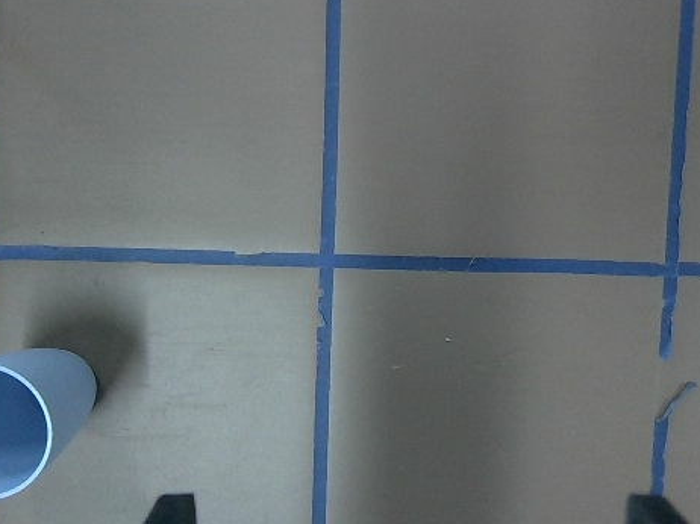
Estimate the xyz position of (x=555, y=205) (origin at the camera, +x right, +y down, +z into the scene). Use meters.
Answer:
(0.142, -0.039, 0.484)

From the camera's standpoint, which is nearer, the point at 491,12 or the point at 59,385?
the point at 59,385

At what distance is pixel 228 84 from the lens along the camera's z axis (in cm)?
47.9

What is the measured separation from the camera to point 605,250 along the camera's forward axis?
1.596 ft

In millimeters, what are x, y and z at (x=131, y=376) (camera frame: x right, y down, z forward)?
(-154, 80, 494)

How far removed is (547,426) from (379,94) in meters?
0.260

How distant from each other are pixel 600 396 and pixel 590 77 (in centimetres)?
22.1

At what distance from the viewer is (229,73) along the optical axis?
47.9 centimetres

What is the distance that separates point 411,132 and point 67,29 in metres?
0.244

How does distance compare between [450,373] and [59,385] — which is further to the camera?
[450,373]

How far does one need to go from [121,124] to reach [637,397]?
0.405 m

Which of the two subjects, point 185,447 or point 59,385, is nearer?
point 59,385

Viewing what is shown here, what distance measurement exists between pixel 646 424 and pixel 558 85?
0.245m

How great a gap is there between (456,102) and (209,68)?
0.557 ft

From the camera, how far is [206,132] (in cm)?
48.2

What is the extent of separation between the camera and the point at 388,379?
49.3 centimetres

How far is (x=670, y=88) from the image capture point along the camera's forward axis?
1.571 feet

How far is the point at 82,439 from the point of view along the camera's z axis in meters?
0.498

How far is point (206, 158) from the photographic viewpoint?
0.483m

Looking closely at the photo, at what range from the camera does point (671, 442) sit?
0.496 m

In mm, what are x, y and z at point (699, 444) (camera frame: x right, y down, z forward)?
(247, 129, 496)
